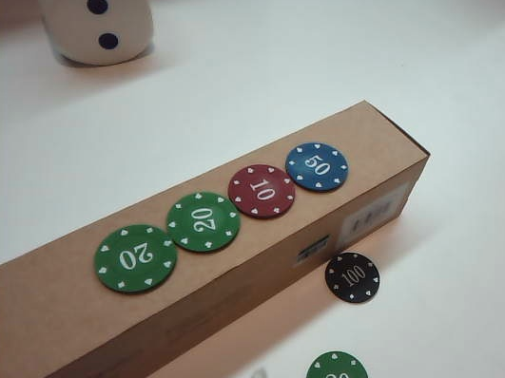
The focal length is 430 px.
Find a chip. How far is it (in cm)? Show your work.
Position in the image: (353, 277)
Opposite edges: (325, 277), (378, 277)
Size in the image = 378 - 325 = 53 px
True size: about 3.8 cm
Distance from the camera = focal length * true size / size in the image = 430 * 3.8 / 53 = 30.8 cm
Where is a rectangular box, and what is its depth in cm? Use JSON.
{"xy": [49, 322], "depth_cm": 19.6}
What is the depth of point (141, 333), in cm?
21.0
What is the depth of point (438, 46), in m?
0.476
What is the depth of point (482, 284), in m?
0.315
